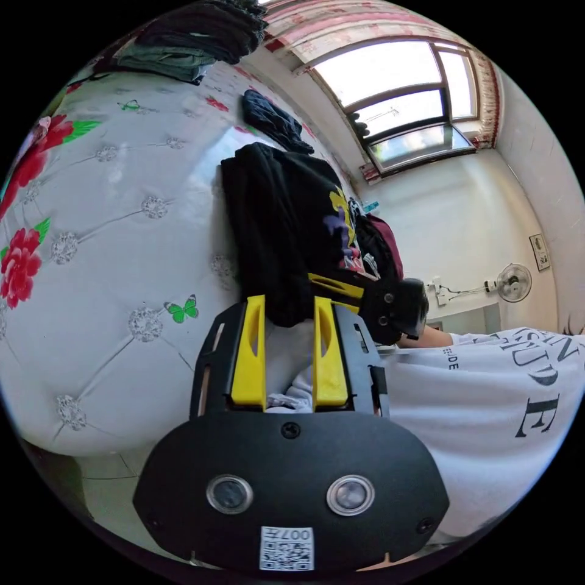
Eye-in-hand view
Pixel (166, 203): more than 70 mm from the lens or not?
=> yes
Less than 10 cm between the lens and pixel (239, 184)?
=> no
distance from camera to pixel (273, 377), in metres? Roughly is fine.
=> About 0.23 m.
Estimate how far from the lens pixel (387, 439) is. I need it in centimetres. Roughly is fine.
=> Somewhere near 4 cm.
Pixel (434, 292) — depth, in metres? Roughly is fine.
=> Its depth is about 1.62 m.
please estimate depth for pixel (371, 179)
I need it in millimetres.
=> Looks like 1942 mm.
